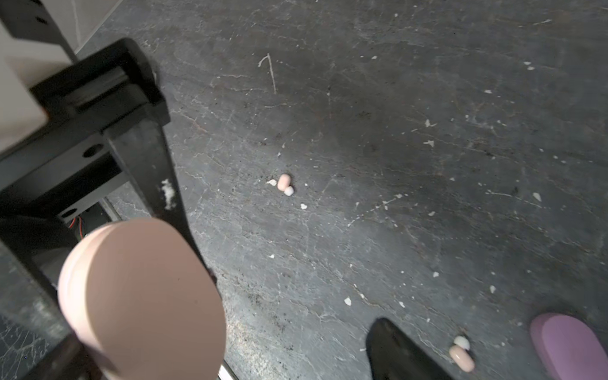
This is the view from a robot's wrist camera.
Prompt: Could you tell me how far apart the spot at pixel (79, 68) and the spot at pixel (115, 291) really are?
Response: 3.0 inches

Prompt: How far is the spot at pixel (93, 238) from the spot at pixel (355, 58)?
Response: 16.6 inches

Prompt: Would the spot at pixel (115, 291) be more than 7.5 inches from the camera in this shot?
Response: No

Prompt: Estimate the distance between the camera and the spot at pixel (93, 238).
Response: 3.5 inches

